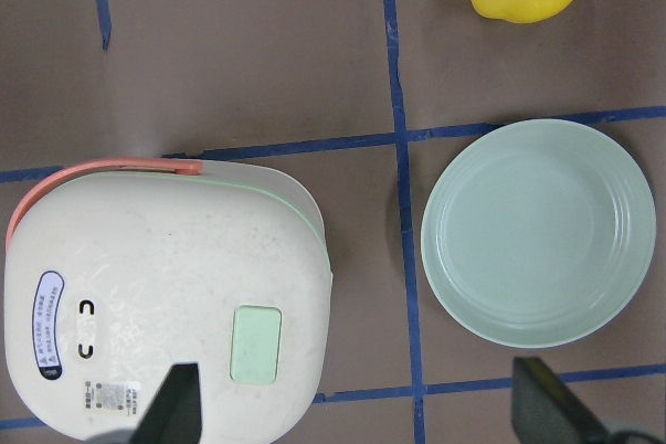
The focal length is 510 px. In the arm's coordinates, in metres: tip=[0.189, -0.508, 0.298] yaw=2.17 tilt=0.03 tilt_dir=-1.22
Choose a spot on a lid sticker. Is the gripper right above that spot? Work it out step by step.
Lid sticker: at (113, 399)
Going straight down, the gripper lands at: (339, 221)
Error right in the image ≈ -0.133 m
Error up in the image ≈ -0.072 m
Image right, in the arm's axes = (cos(yaw), sin(yaw)) = (cos(2.17), sin(2.17)) = (-0.564, 0.826)
Image up, in the arm's axes = (-sin(yaw), cos(yaw)) = (-0.826, -0.564)
Move = error right × image right + error up × image up = -0.133 × (-0.564, 0.826) + (-0.072) × (-0.826, -0.564) = (0.134, -0.069) m
Goal = tip + move = (0.189, -0.508) + (0.134, -0.069) = (0.323, -0.577) m
Length of the move = √(0.134² + (-0.069)²) = 0.151 m
Lined up (within 0.02 m)? 0.151 ≥ 0.02, so no
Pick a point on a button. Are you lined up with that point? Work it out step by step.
Button: at (255, 344)
Going straight down, the gripper lands at: (339, 221)
Error right in the image ≈ -0.050 m
Error up in the image ≈ -0.040 m
Image right, in the arm's axes = (cos(yaw), sin(yaw)) = (cos(2.17), sin(2.17)) = (-0.564, 0.826)
Image up, in the arm's axes = (-sin(yaw), cos(yaw)) = (-0.826, -0.564)
Move = error right × image right + error up × image up = -0.050 × (-0.564, 0.826) + (-0.040) × (-0.826, -0.564) = (0.061, -0.019) m
Goal = tip + move = (0.189, -0.508) + (0.061, -0.019) = (0.250, -0.527) m
Length of the move = √(0.061² + (-0.019)²) = 0.064 m
Lined up (within 0.02 m)? 0.064 ≥ 0.02, so no
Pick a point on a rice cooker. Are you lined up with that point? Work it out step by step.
Rice cooker: at (168, 285)
Going straight down, the gripper lands at: (339, 221)
Error right in the image ≈ -0.097 m
Error up in the image ≈ -0.005 m
Image right, in the arm's axes = (cos(yaw), sin(yaw)) = (cos(2.17), sin(2.17)) = (-0.564, 0.826)
Image up, in the arm's axes = (-sin(yaw), cos(yaw)) = (-0.826, -0.564)
Move = error right × image right + error up × image up = -0.097 × (-0.564, 0.826) + (-0.005) × (-0.826, -0.564) = (0.059, -0.077) m
Goal = tip + move = (0.189, -0.508) + (0.059, -0.077) = (0.248, -0.585) m
Length of the move = √(0.059² + (-0.077)²) = 0.097 m
Lined up (within 0.02 m)? 0.097 ≥ 0.02, so no
